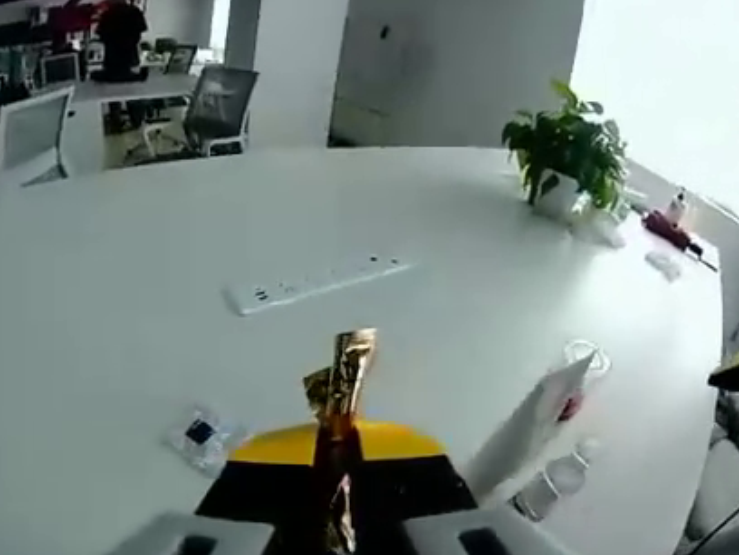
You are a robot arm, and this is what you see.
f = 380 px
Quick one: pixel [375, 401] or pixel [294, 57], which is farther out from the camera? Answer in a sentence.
It would be pixel [294, 57].
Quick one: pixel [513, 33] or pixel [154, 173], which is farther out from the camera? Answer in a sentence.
It would be pixel [513, 33].
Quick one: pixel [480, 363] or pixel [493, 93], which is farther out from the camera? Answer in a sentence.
It would be pixel [493, 93].
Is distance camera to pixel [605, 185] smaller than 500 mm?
no
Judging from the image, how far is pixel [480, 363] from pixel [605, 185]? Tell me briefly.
approx 708 mm
